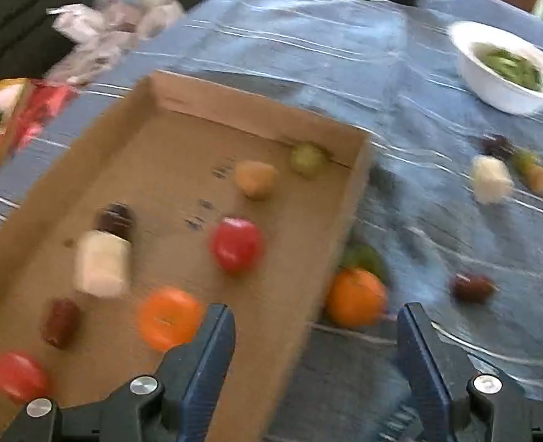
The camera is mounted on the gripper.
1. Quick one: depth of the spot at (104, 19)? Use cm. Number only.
86.7
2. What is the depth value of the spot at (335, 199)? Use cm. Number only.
27.1
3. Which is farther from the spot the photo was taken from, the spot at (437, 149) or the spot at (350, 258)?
spot at (437, 149)
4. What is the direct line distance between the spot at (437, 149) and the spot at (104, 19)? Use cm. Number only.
97.4
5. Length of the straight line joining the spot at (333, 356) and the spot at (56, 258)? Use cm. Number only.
19.9
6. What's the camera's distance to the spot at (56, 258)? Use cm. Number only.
23.9
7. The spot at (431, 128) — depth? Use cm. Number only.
31.7
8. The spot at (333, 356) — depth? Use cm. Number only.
20.5
